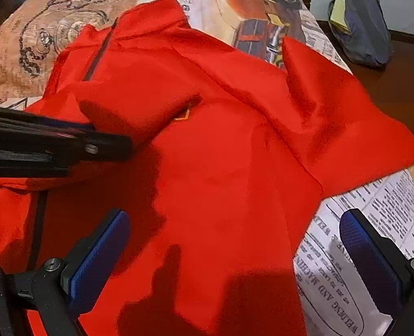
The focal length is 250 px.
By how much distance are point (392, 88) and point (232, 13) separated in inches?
39.78

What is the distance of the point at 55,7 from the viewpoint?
40.5 cm

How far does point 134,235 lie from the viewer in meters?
0.172

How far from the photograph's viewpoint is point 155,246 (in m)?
0.167

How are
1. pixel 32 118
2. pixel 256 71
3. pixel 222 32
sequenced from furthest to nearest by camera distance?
pixel 222 32, pixel 256 71, pixel 32 118

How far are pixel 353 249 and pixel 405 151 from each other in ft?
0.563

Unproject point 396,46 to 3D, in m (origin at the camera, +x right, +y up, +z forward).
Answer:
(1.188, 0.743, 1.077)

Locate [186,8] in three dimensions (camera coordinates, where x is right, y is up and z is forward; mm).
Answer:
(-41, 263, 351)

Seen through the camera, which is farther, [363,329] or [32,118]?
[32,118]

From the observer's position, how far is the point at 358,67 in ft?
3.256

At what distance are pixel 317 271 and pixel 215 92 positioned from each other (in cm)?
20.3

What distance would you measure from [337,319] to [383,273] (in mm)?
90

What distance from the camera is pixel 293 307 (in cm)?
12.9

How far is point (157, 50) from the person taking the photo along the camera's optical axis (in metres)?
0.309

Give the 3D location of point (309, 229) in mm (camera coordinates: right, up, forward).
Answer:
(73, -46, 164)

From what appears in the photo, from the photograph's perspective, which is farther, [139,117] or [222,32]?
[222,32]

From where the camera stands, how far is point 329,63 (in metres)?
0.246

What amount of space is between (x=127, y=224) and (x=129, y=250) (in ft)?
0.215

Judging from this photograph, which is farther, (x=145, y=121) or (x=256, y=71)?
(x=256, y=71)

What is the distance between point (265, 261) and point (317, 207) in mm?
58

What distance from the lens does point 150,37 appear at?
31.7 centimetres

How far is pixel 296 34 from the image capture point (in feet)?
1.165

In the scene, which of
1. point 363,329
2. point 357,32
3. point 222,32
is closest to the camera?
point 363,329
